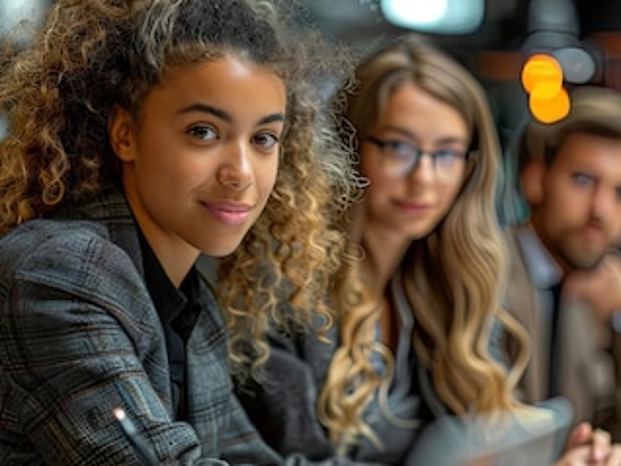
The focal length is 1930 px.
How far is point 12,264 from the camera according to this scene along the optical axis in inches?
84.3

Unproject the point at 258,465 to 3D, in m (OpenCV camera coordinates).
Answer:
(-0.07, 0.31, 2.54)

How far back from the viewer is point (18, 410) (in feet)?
6.82

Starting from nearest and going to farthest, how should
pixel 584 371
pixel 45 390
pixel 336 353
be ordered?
1. pixel 45 390
2. pixel 336 353
3. pixel 584 371

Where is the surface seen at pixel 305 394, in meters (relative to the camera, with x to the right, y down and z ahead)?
(-0.01, 0.24, 2.80)

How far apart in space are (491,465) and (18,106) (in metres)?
1.33

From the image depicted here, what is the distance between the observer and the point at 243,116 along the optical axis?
2.30m

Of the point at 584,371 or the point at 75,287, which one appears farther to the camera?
the point at 584,371

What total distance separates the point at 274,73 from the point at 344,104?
2.28ft

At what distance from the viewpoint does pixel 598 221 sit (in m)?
4.52

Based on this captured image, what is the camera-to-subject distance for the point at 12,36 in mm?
2644

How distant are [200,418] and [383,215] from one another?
2.91 ft

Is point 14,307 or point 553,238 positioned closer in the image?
point 14,307

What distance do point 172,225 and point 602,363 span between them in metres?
2.11

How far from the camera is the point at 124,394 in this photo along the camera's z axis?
79.3 inches

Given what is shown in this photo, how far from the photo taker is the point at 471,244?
3.27 m

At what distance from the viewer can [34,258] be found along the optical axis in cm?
213

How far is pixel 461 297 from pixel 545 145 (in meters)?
1.51

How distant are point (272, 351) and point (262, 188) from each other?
506mm

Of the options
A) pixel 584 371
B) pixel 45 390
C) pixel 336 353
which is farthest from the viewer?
pixel 584 371

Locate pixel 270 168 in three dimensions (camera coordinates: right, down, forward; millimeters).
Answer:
(-49, -78, 2345)

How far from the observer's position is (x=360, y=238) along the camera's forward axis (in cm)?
318

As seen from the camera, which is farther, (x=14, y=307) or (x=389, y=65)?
(x=389, y=65)
